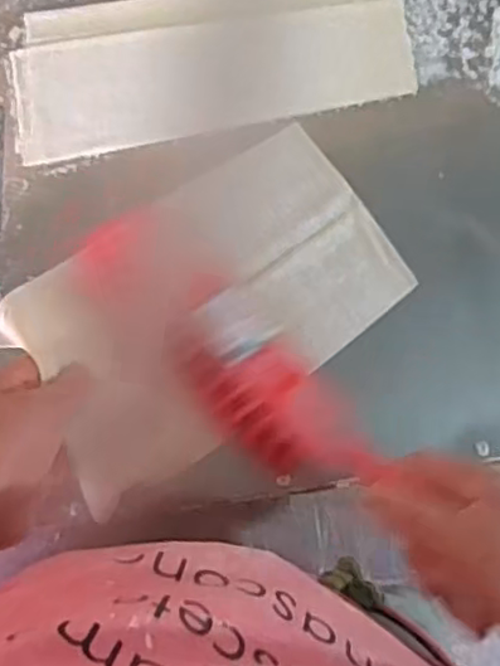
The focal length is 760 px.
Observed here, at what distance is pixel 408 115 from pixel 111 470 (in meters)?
0.294

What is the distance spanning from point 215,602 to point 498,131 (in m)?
0.358

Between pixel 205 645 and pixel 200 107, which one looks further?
pixel 200 107

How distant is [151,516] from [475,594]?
0.638ft

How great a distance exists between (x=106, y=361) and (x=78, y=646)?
223mm

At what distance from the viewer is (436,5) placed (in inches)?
20.10

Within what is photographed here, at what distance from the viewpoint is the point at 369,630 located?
344 mm

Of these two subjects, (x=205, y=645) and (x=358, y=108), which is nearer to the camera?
(x=205, y=645)

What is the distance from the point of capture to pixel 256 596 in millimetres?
314

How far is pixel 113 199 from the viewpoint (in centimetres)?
47.7

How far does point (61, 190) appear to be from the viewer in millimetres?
475

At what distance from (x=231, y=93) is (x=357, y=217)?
0.113 m

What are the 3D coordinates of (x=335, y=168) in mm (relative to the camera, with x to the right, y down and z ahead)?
(53, -105, 492)

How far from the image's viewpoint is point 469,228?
1.629ft

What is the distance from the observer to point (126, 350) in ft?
1.492

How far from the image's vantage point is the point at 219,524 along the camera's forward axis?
19.09 inches

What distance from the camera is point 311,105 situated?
0.494m

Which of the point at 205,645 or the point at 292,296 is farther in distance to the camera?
the point at 292,296

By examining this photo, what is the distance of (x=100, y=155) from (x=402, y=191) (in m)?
0.194

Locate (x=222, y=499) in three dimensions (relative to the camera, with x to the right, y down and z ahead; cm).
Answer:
(-1.8, 10.3, 47.1)

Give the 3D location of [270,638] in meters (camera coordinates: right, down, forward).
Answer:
(0.007, 0.119, 0.298)
